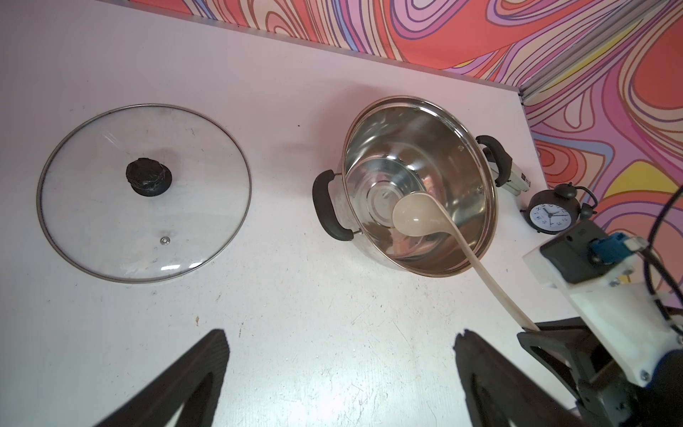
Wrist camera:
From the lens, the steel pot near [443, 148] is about 42 centimeters away.
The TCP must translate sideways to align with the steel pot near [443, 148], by 18 centimeters right.
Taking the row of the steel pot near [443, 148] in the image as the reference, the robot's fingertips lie below it.
